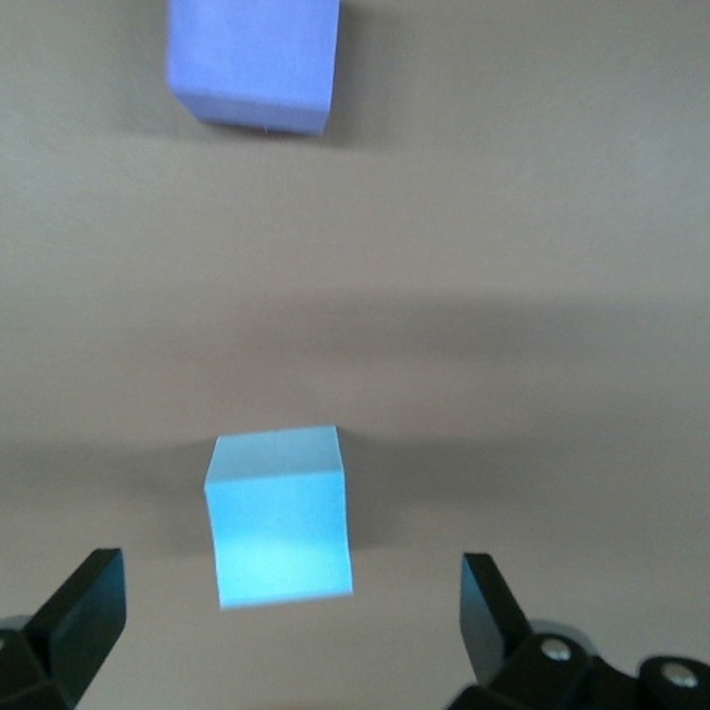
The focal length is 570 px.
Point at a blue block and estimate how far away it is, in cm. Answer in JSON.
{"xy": [280, 511], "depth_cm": 24.6}
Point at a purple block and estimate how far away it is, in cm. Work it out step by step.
Location: (253, 62)
Endpoints: (165, 61), (335, 68)
Apparent size = sqrt((335 - 165)**2 + (68 - 61)**2) = 170 px
Actual size ~ 6.2 cm
Depth = focal length * actual size / apparent size = 570 * 6.2 / 170 = 20.8 cm
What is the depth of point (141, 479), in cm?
29.9
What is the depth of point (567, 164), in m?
0.284
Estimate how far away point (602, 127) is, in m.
0.281
